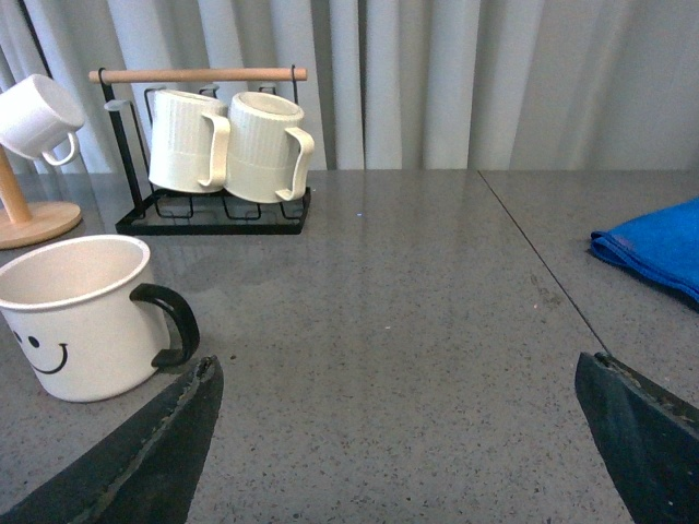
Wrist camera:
<question>Give me the depth of the blue cloth at pixel column 655, row 245. In millimeters, please.</question>
<answer>431</answer>
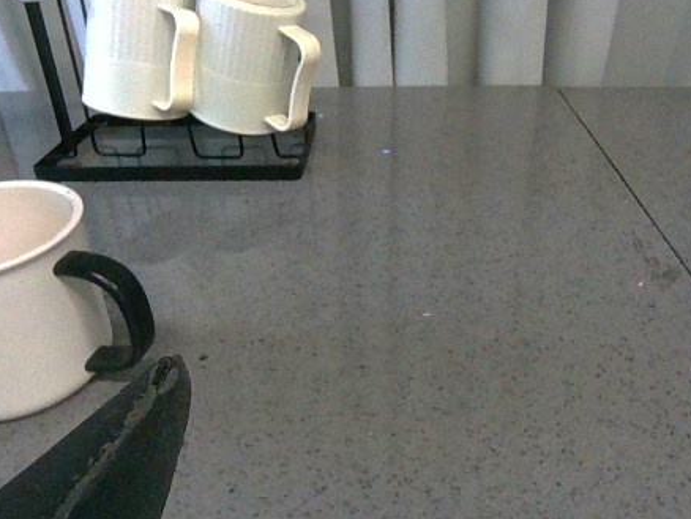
<question>Give me the depth of pixel column 532, row 138. In millimeters, please.</question>
<answer>576</answer>
